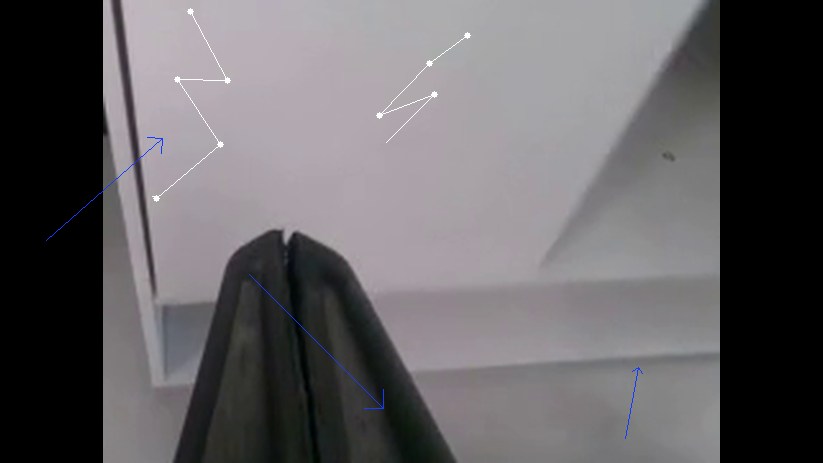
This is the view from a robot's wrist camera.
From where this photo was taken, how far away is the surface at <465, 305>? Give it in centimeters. ~66.3 cm
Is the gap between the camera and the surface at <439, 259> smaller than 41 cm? no
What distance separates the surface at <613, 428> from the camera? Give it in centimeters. ~66.1 cm
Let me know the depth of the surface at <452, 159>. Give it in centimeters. ~43.5 cm
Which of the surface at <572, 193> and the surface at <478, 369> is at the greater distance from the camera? the surface at <478, 369>
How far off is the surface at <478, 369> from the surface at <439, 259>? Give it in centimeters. ~18.4 cm
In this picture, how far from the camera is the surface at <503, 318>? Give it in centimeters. ~66.3 cm
